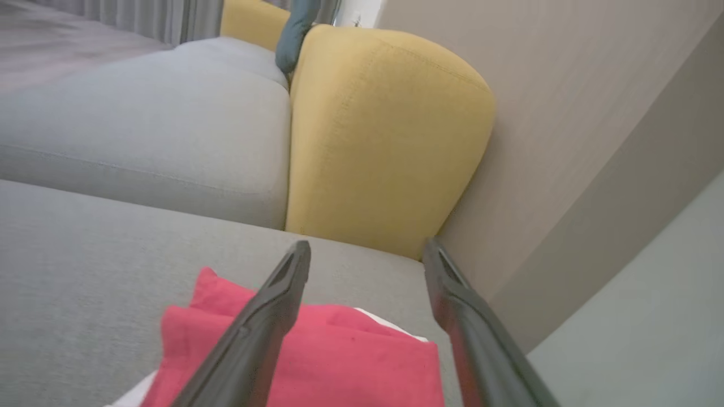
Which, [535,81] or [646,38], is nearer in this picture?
[646,38]

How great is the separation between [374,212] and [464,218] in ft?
0.62

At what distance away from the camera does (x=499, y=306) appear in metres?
0.48

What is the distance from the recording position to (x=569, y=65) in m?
0.41

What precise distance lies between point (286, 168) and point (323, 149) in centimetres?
25.7

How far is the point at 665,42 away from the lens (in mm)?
300

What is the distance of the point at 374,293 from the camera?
369 millimetres

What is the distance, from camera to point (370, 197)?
19.74 inches

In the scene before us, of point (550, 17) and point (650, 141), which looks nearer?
point (650, 141)

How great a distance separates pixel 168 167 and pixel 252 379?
1.787ft

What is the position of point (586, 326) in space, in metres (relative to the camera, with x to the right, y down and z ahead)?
(0.434, 0.196, 0.527)

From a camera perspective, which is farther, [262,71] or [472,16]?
[262,71]

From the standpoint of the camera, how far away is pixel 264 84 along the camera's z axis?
3.942 feet

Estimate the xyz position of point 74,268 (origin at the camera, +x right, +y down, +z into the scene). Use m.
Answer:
(-0.257, 0.038, 0.238)

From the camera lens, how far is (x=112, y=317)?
216 mm

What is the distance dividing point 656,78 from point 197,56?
1.44 metres

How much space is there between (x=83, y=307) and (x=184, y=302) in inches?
2.83

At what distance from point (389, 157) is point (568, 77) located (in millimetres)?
295

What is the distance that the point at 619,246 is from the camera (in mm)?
454

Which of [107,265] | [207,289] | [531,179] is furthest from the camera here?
[531,179]

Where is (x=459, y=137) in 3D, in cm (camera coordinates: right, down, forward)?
(16.4, -14.9, 47.1)

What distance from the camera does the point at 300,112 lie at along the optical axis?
0.79 meters

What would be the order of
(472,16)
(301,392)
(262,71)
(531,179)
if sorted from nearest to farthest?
(301,392) < (531,179) < (472,16) < (262,71)
